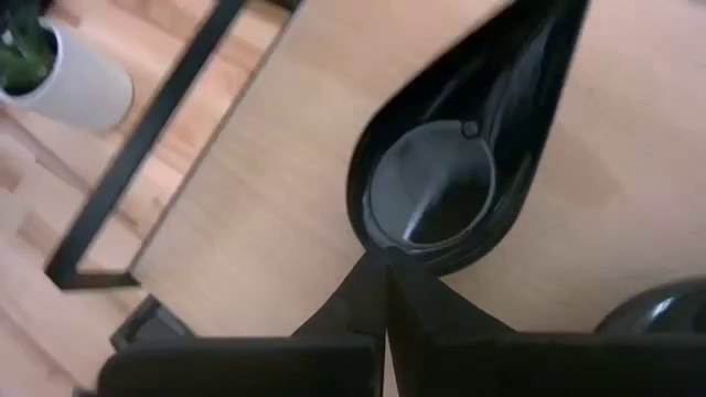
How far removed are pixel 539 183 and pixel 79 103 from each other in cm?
37.0

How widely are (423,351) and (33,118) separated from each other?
0.493m

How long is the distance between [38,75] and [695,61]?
1.352 ft

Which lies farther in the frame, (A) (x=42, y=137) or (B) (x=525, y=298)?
(A) (x=42, y=137)

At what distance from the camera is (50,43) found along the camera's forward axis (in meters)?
0.295

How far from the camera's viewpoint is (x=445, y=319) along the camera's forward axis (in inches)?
2.53

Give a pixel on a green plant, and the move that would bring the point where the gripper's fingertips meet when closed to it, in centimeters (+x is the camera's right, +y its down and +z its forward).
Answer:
[27, 60], offset (-27.4, -13.4, 18.0)

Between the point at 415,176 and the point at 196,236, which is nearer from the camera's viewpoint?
the point at 415,176

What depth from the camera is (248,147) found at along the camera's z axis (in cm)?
14.9

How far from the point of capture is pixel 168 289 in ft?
0.480

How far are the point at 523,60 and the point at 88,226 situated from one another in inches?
5.83

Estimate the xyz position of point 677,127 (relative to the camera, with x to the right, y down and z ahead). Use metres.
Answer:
(0.105, -0.024, 0.114)

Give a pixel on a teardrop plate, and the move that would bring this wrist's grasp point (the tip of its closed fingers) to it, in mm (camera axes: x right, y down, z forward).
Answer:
[441,188], offset (18, -23, 3)

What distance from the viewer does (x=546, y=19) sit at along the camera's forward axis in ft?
0.328

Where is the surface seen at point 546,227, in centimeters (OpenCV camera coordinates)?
(6.5, 0.9, 11.8)

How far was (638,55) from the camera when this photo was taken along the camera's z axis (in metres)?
0.120

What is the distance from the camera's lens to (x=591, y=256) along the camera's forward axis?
11.3 cm

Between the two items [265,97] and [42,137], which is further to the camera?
[42,137]

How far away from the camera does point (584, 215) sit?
0.116m
